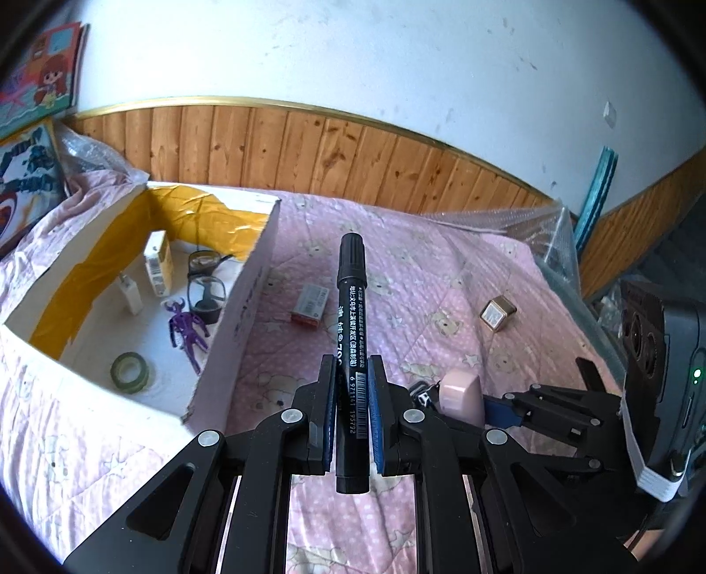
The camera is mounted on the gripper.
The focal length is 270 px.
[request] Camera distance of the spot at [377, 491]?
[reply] 20.9 cm
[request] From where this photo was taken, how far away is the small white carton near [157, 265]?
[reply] 27.6 cm
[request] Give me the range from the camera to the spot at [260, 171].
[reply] 61.2 cm
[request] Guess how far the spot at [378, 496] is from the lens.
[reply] 20.4 cm
